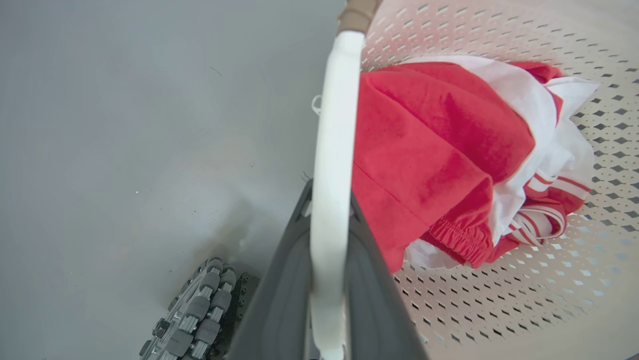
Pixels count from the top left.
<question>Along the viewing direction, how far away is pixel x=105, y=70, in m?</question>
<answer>0.184</answer>
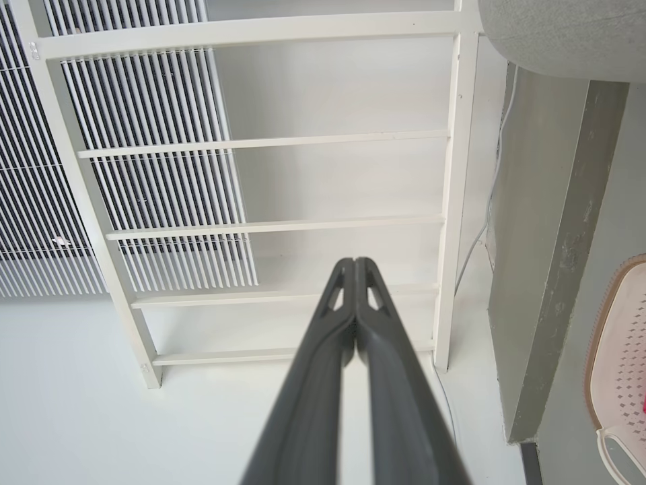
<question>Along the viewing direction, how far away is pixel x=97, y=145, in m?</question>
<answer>0.816</answer>
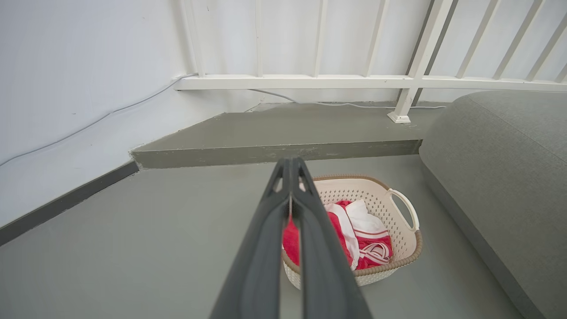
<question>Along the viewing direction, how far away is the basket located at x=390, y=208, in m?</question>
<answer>0.509</answer>
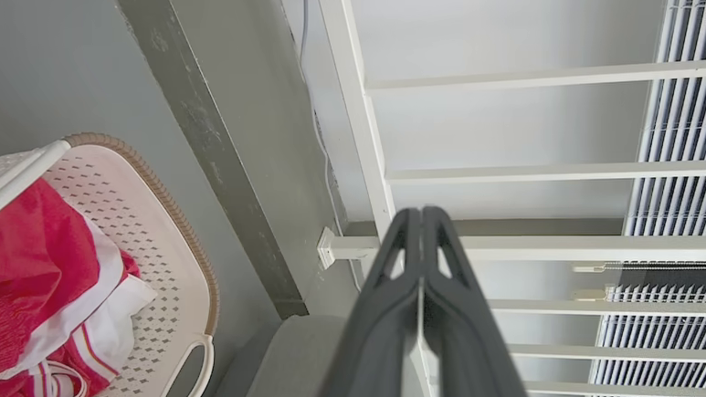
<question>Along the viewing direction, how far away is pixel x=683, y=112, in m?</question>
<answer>0.710</answer>
